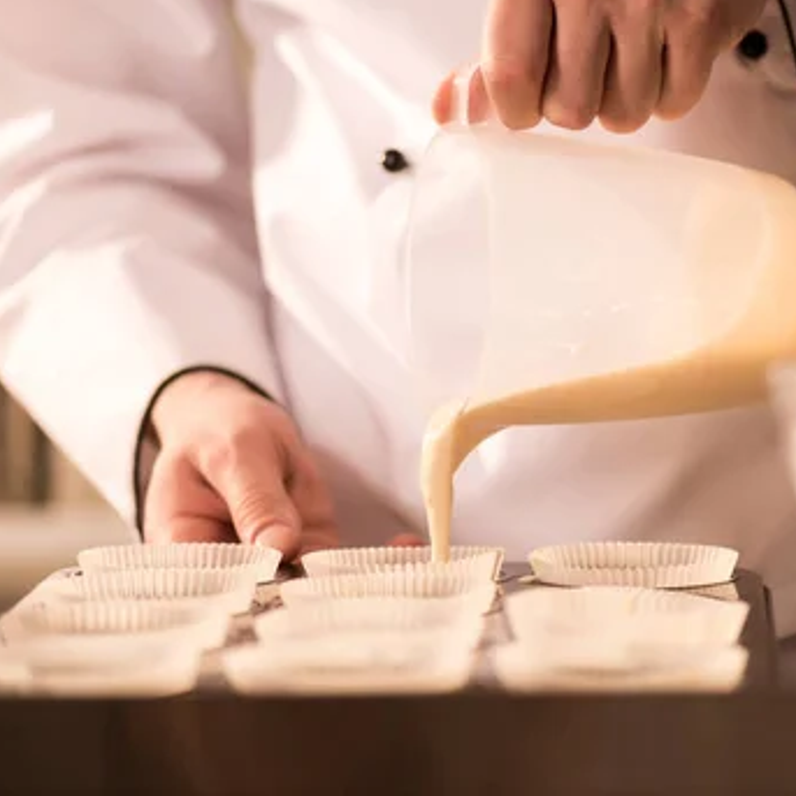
Length of the paper cupcake liner at <618, 676> (longest side)?
~71 mm
closer to camera: the plastic pitcher at <602, 277> or the paper cupcake liner at <618, 676>?
the paper cupcake liner
